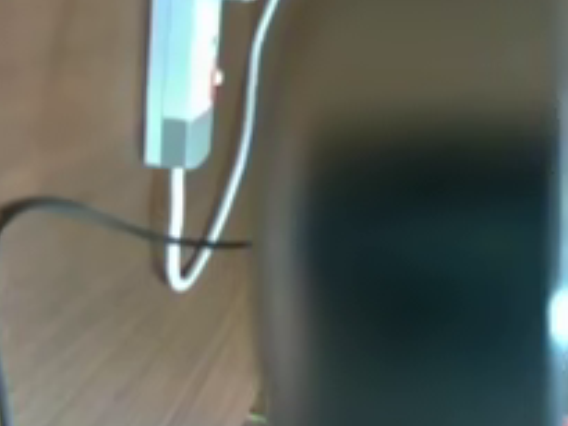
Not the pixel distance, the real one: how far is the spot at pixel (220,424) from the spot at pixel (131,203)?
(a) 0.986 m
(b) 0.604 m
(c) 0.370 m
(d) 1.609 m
c

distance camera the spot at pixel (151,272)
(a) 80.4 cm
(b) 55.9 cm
b

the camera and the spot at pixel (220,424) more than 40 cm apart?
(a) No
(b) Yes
b

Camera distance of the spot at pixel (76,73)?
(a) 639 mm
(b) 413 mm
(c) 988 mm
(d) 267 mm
b

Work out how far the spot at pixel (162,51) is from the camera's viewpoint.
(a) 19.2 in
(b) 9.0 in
a

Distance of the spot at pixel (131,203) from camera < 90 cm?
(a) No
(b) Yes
b

